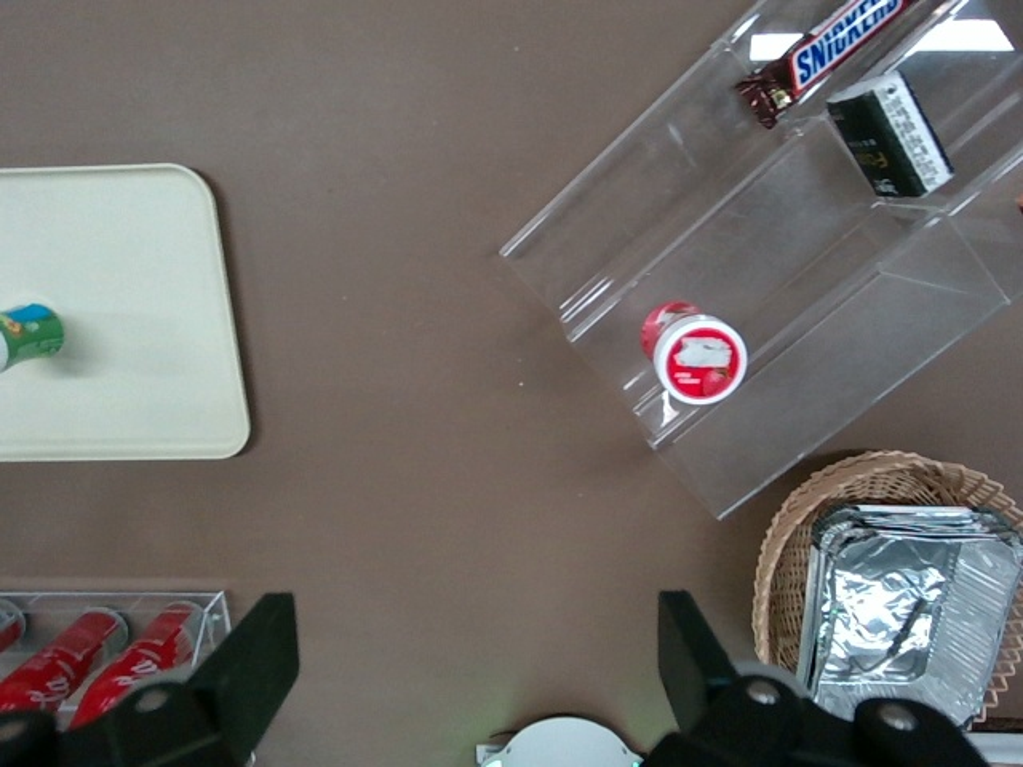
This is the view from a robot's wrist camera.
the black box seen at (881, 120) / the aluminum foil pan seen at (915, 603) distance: 43.2 cm
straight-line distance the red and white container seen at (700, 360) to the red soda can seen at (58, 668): 61.2 cm
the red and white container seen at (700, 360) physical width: 5.3 cm
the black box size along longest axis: 7.8 cm
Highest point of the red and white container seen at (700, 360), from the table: 17.1 cm
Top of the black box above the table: 14.3 cm
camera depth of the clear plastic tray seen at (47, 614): 64.7 cm
